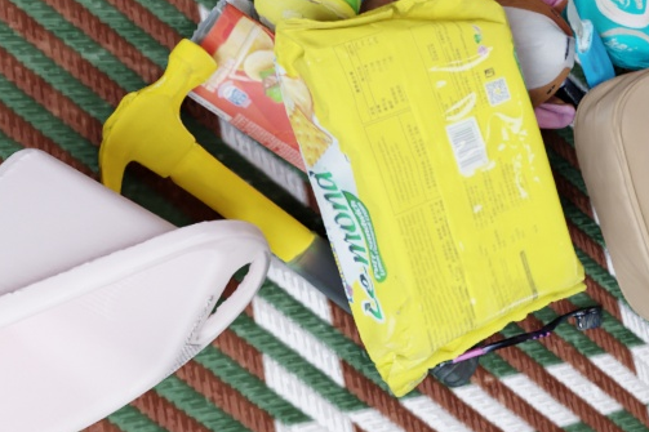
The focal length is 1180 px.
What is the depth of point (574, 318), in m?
0.842
